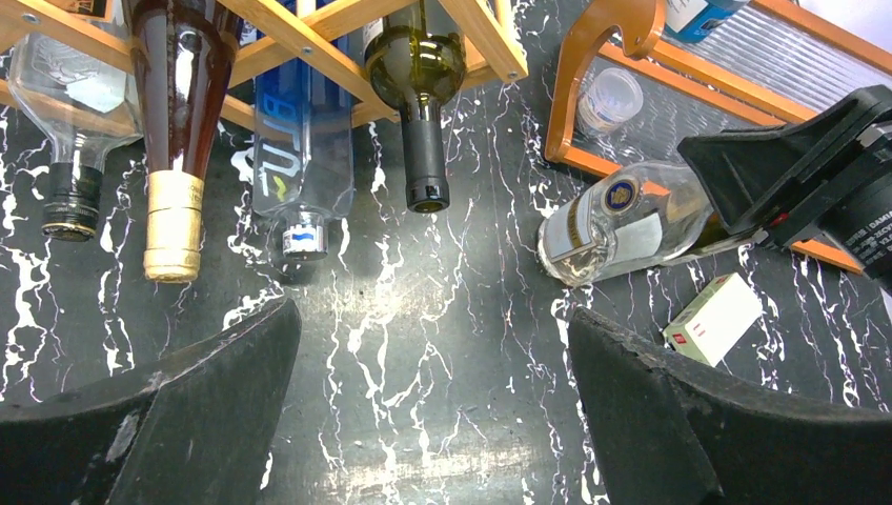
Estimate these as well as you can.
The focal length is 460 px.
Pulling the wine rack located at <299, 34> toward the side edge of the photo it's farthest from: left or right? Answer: right
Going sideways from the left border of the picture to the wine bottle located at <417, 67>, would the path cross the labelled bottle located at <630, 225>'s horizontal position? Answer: no
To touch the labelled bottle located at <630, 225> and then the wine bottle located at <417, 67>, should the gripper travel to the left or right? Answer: left
